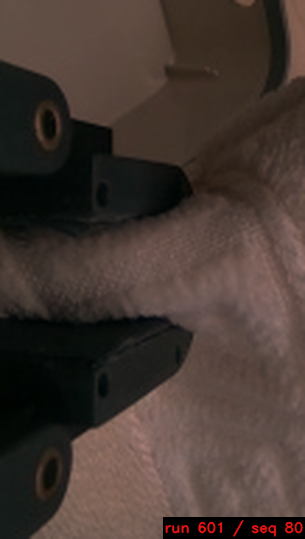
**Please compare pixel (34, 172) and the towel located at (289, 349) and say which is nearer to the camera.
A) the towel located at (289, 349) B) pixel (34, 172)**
B) pixel (34, 172)

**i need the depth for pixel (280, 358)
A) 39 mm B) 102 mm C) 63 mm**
B) 102 mm

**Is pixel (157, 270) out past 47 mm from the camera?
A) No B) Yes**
B) Yes

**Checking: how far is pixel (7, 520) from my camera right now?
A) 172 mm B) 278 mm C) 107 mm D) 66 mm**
D) 66 mm

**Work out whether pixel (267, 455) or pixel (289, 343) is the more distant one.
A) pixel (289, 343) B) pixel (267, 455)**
B) pixel (267, 455)

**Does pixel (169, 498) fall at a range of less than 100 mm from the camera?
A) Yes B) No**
B) No

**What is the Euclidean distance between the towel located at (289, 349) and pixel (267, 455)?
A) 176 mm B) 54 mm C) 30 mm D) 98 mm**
C) 30 mm

